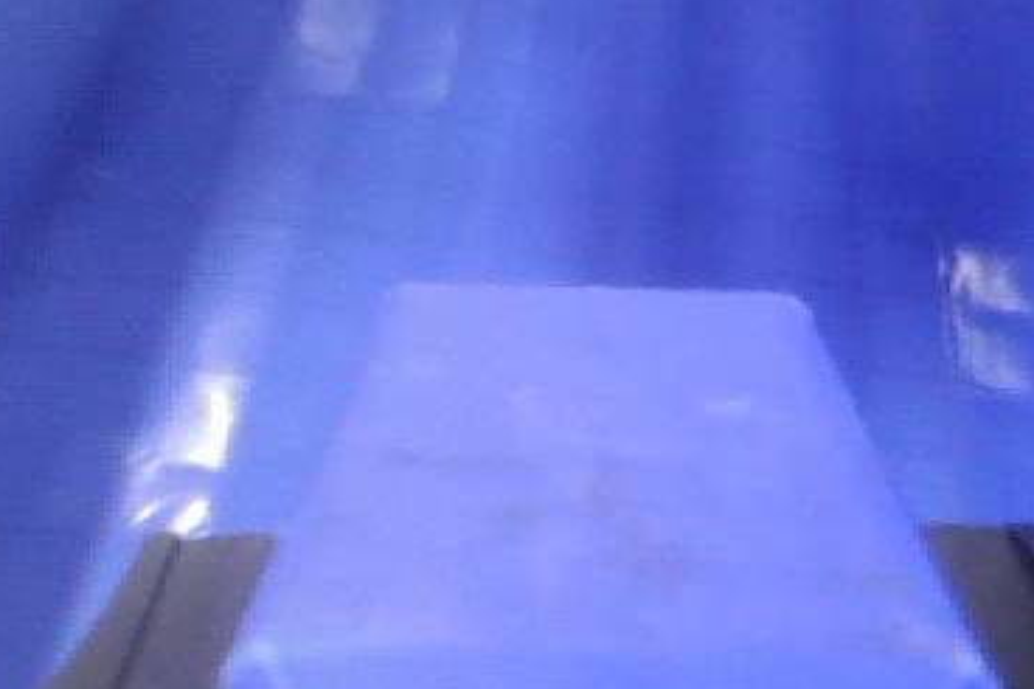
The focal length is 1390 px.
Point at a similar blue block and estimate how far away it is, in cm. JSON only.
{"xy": [608, 670], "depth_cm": 7.0}
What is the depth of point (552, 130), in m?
0.52
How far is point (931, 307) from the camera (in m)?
0.47
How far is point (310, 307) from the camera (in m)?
0.46
